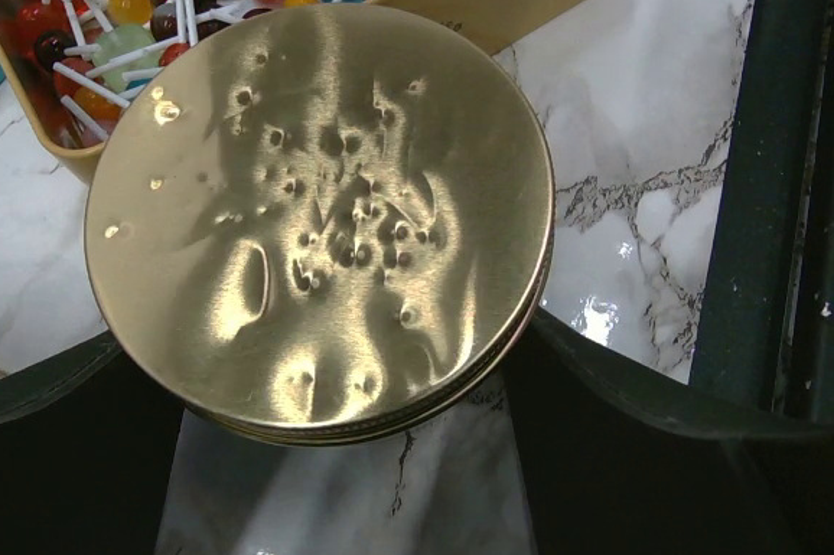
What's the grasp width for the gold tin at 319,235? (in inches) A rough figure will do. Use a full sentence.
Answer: The gold tin at 319,235 measures 3 inches across.
